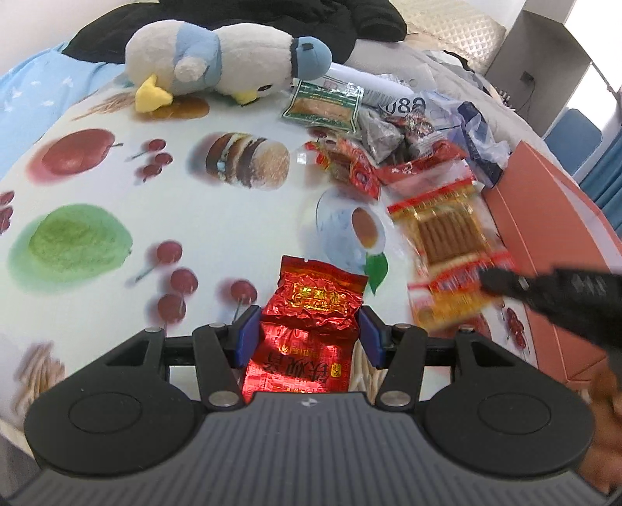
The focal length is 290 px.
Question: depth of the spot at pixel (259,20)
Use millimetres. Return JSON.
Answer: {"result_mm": 423}

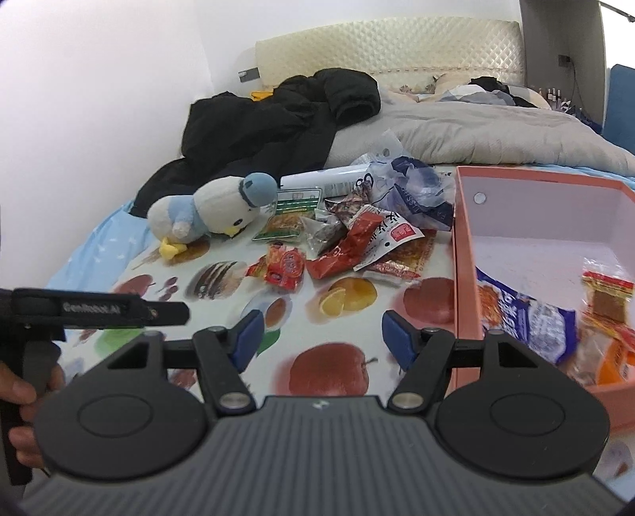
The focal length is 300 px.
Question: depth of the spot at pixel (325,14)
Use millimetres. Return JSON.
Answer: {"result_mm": 1496}

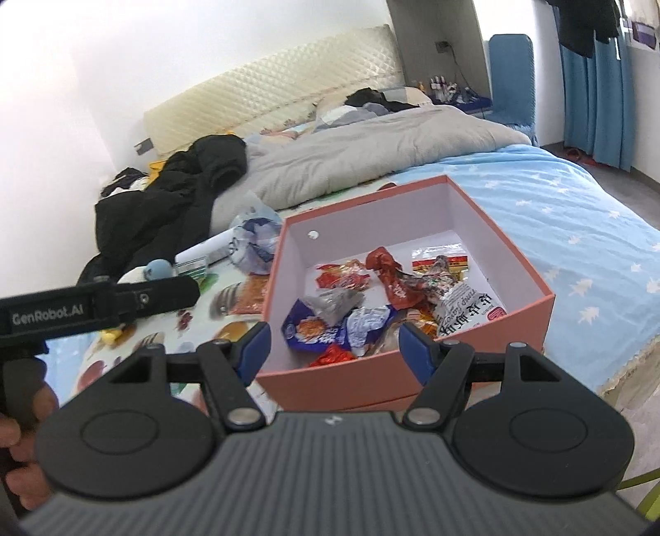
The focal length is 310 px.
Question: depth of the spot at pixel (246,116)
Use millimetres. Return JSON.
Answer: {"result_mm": 1792}

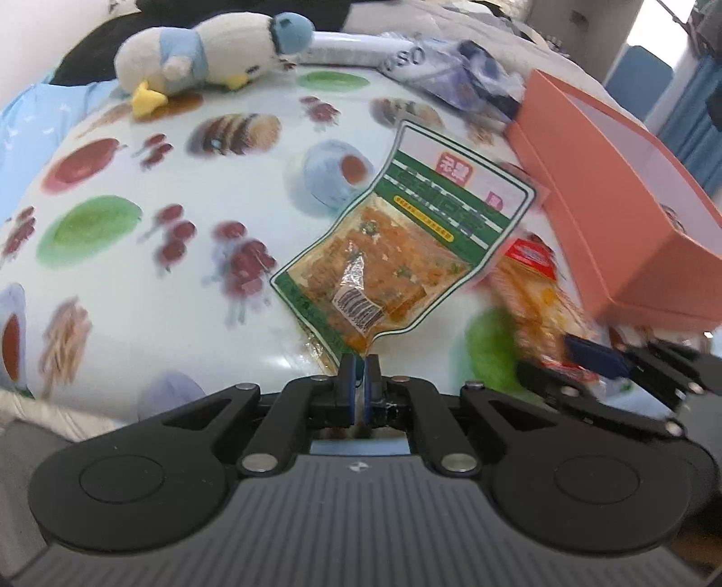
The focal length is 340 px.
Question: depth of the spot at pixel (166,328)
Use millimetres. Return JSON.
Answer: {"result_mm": 180}

